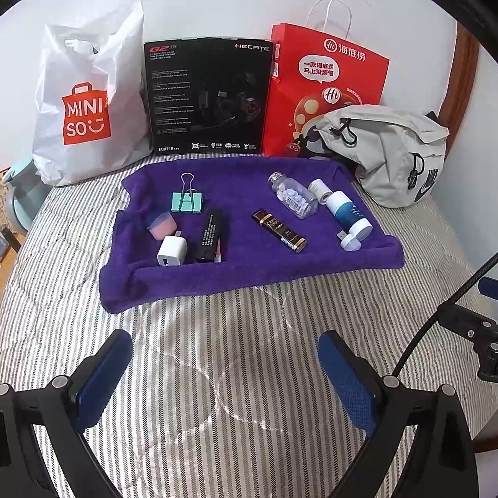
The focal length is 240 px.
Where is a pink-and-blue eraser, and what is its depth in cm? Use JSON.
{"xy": [161, 225], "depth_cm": 27.4}
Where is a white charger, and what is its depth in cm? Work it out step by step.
Pixel: (172, 251)
Edge pixels: (159, 250), (187, 250)
Size in the image = 187 - 159 = 28 px
Physical size ≈ 3.1 cm
Depth = focal length · physical size / size in the image = 240 · 3.1 / 28 = 26.6 cm
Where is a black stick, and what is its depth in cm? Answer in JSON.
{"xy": [209, 235], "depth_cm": 26.5}
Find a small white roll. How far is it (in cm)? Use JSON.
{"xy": [319, 190], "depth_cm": 32.7}
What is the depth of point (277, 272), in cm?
24.7
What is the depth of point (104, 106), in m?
0.259
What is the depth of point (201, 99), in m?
0.330
